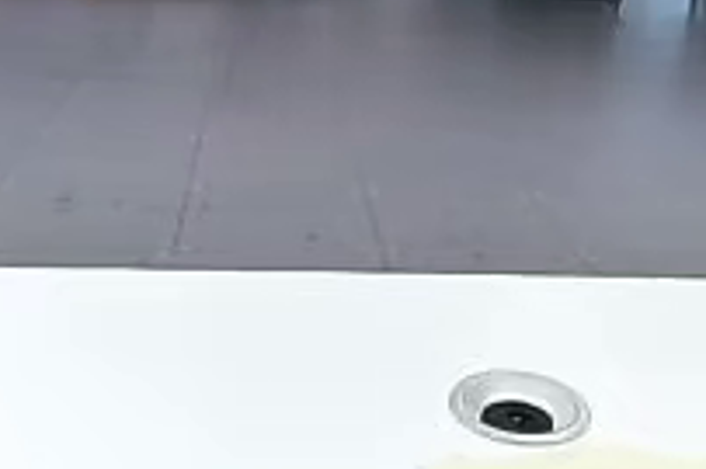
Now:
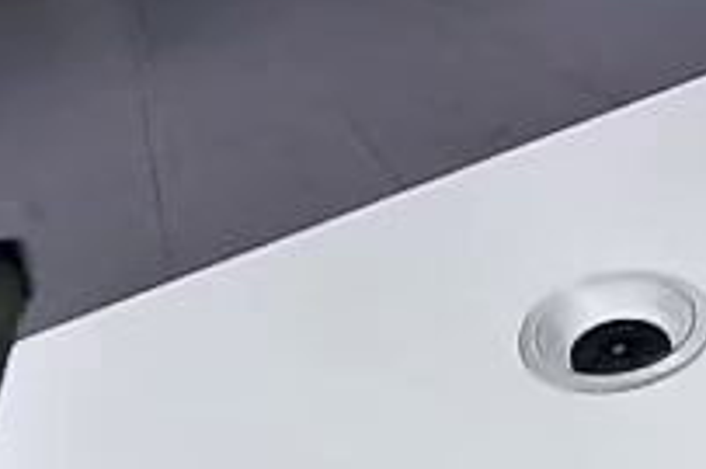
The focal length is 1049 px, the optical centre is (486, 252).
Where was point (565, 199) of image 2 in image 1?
[523, 318]
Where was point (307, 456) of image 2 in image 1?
[269, 413]
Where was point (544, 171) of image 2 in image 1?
[516, 294]
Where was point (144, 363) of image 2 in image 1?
[168, 317]
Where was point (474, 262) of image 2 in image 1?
[438, 335]
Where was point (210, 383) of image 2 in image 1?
[213, 346]
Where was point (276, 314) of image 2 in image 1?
[278, 319]
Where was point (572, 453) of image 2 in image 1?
out of view
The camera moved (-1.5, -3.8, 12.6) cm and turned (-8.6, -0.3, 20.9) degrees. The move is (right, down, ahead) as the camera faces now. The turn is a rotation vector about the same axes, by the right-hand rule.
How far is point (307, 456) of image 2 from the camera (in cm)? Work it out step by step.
Match in image 1: (269, 413)
Lens distortion: small
With the camera's turn undone = (269, 413) rotated by (8.6, 0.3, -20.9) degrees = (320, 322)
Disparity in y = 322 - 456 = -134 px
Pixels from centre = 322 - 252 = 70 px
Depth = (focal length * move down - pixels from centre * move ahead) / disparity = (1049 * (-3.8) - 70 * 12.6) / (-134) = (-3986.2 - 882) / (-134) = -4868.2 / (-134) = 36.3 cm
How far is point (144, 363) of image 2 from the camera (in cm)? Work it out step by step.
Match in image 1: (168, 317)
Lens distortion: small
With the camera's turn undone = (168, 317) rotated by (8.6, 0.3, -20.9) degrees = (191, 270)
Disparity in y = 270 - 363 = -93 px
Pixels from centre = 270 - 252 = 18 px
Depth = (focal length * move down - pixels from centre * move ahead) / disparity = (1049 * (-3.8) - 18 * 12.6) / (-93) = (-3986.2 - 226.8) / (-93) = -4213 / (-93) = 45.3 cm
